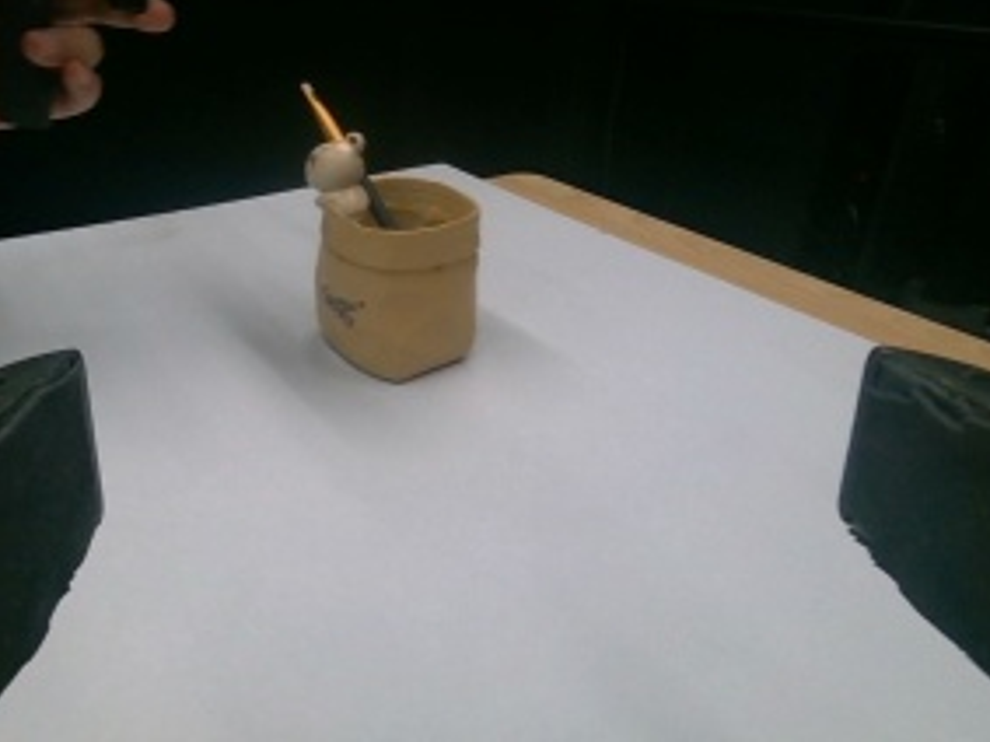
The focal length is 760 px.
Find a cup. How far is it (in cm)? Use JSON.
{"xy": [400, 278], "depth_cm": 33.5}
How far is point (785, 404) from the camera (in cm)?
34.7
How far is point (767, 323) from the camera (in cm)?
41.9
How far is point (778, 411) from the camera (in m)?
0.343
